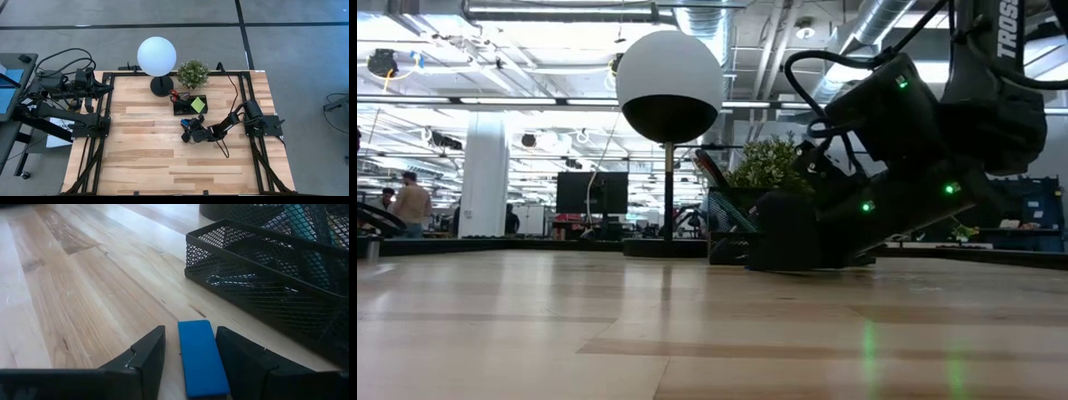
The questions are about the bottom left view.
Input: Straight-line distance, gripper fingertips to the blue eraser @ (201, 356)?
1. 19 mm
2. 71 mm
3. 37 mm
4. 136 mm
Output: 1
